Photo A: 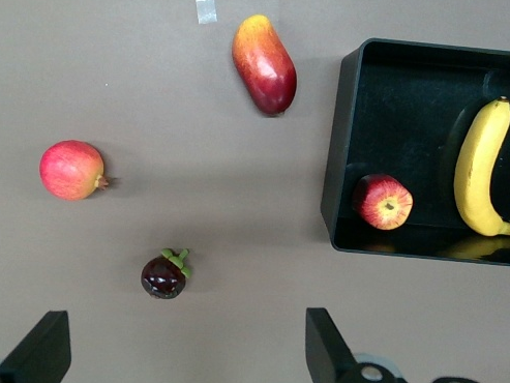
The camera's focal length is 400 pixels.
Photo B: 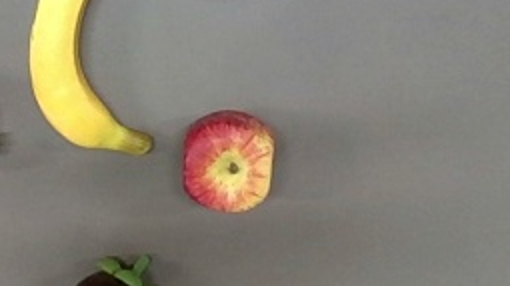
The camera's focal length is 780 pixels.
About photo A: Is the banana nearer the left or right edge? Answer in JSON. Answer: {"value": "right"}
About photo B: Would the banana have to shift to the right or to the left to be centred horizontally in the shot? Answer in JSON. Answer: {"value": "right"}
